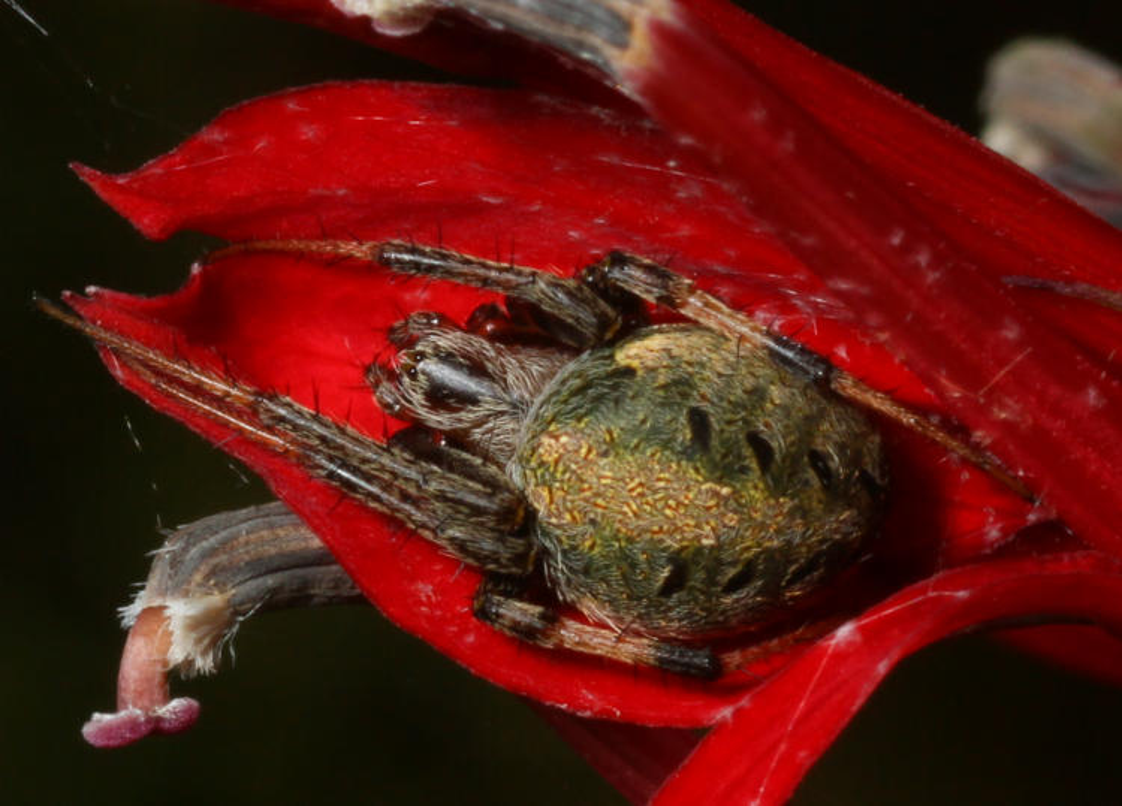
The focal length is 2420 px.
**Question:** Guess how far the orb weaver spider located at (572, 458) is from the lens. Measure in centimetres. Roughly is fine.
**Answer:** 4 cm

